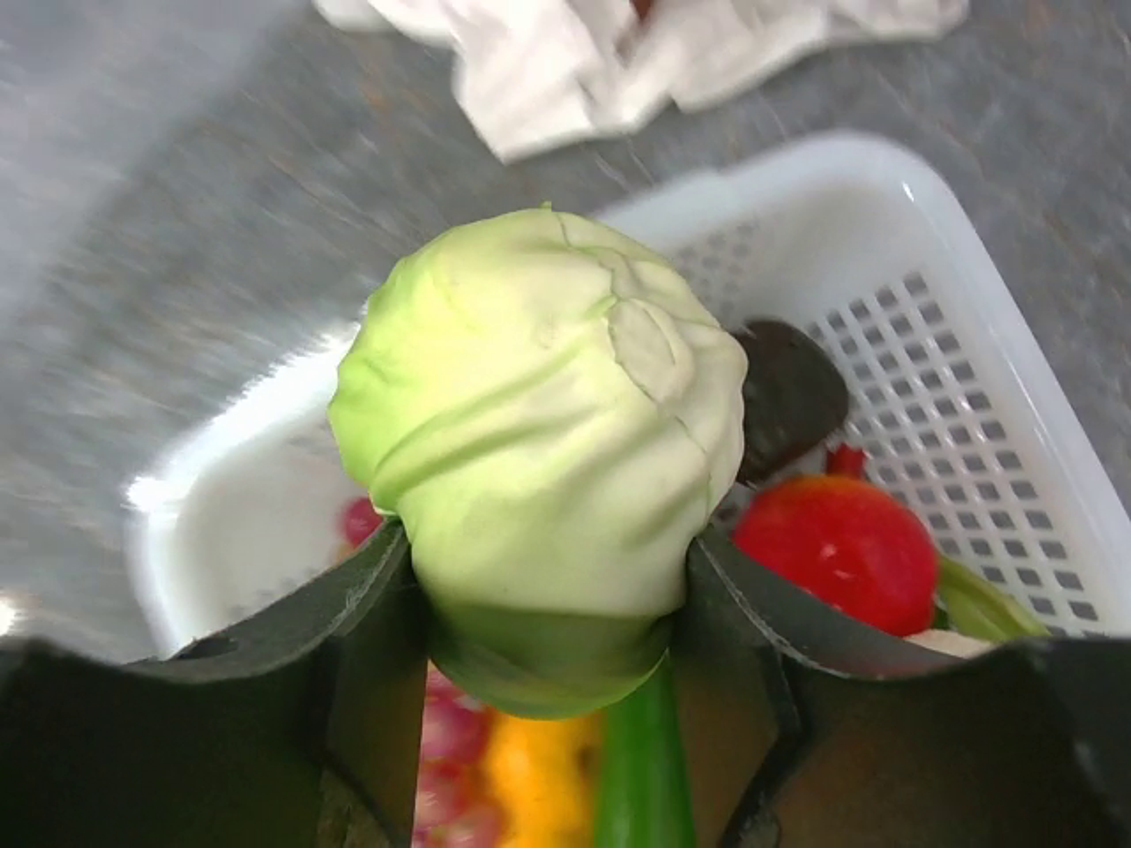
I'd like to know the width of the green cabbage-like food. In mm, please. roughly 66mm
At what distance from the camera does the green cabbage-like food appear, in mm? roughly 99mm
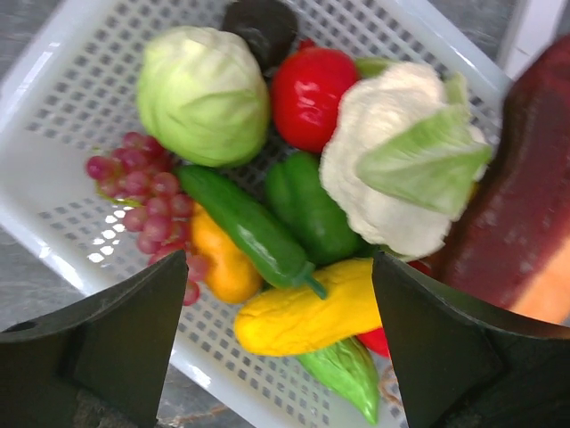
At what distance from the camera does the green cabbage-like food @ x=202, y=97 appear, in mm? roughly 208mm
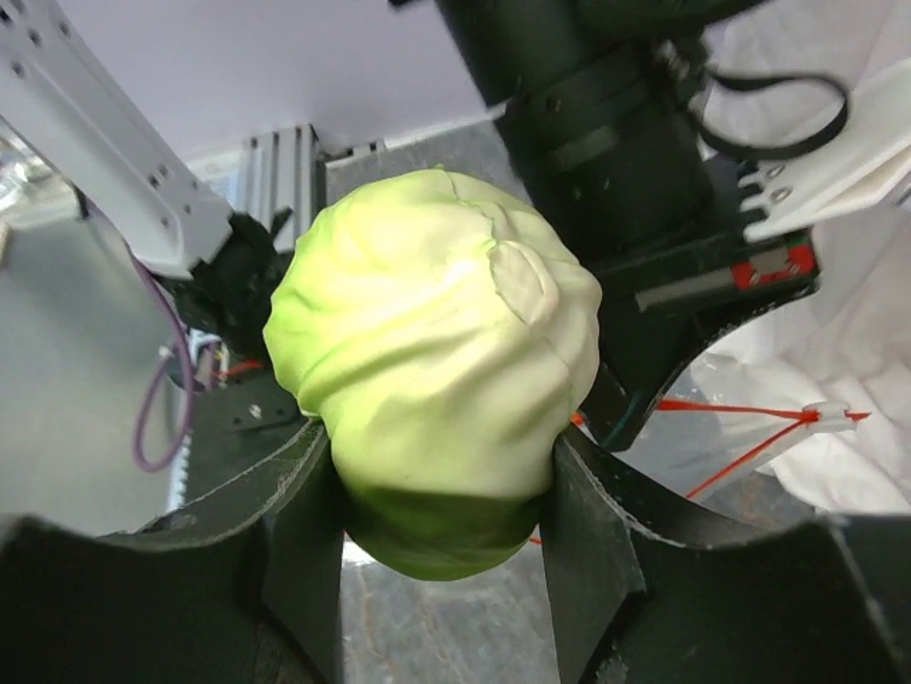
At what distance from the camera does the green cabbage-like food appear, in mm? roughly 98mm
